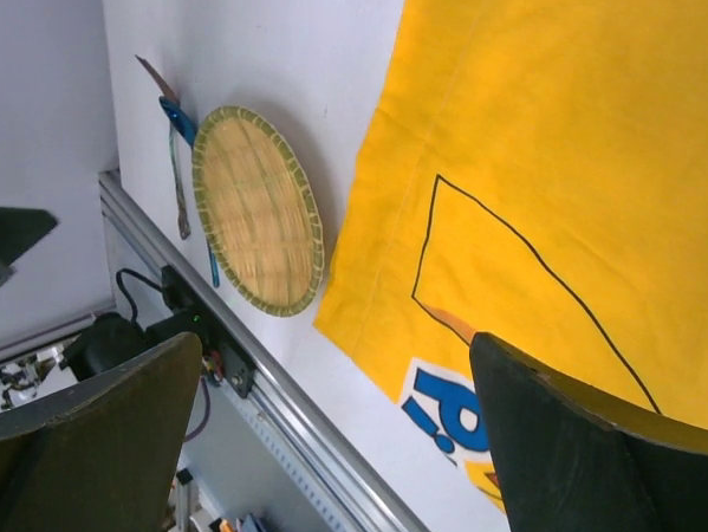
Where along the depth axis is the spot at pixel x=528, y=140, counting from the camera?
A. 48 centimetres
B. 22 centimetres
C. 15 centimetres
D. 33 centimetres

B.

camera to the spot at pixel x=699, y=294 distance pls
A. 32 centimetres
B. 12 centimetres
C. 19 centimetres

C.

Find which of the spot at pixel x=404, y=231 and the spot at pixel x=63, y=442 lies farther from the camera.
A. the spot at pixel x=404, y=231
B. the spot at pixel x=63, y=442

A.

Compute the depth of the spot at pixel x=414, y=118 in camera coordinates.
A. 37 centimetres
B. 26 centimetres

B.

Depth-wise, the spot at pixel x=156, y=212 or the spot at pixel x=252, y=244: which comes first?
A. the spot at pixel x=252, y=244
B. the spot at pixel x=156, y=212

A.

Distance between the spot at pixel x=414, y=118 and the spot at pixel x=699, y=294 please
A. 16 centimetres
B. 8 centimetres
C. 2 centimetres
D. 4 centimetres

A.

